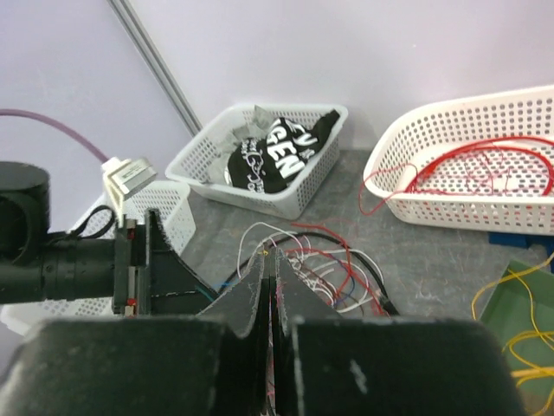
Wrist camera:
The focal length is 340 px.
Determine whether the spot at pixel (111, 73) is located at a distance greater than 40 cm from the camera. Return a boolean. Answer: true
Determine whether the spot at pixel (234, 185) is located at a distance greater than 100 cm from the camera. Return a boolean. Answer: false
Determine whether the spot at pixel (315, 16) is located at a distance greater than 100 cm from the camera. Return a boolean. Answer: false
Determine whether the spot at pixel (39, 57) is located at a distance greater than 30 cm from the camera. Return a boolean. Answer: true
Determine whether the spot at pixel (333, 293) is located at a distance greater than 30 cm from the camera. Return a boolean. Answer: true
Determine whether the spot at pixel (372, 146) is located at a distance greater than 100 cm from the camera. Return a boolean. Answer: false
